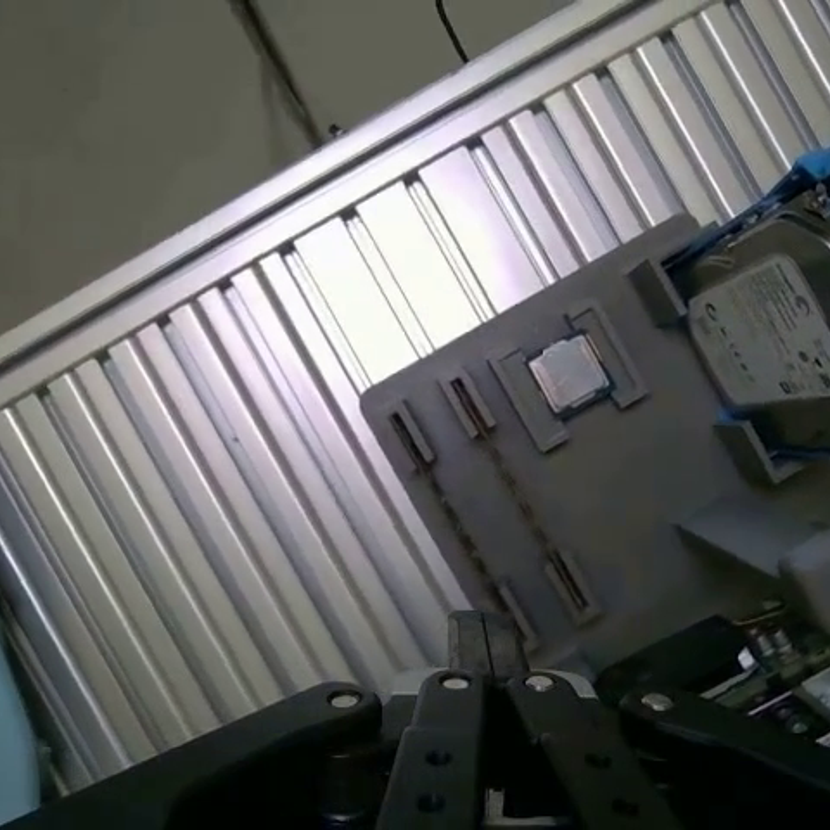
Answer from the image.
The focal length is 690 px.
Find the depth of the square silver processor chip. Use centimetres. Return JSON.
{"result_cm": 35.4}
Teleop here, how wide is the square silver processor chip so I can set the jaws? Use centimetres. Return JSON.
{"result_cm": 3.3}
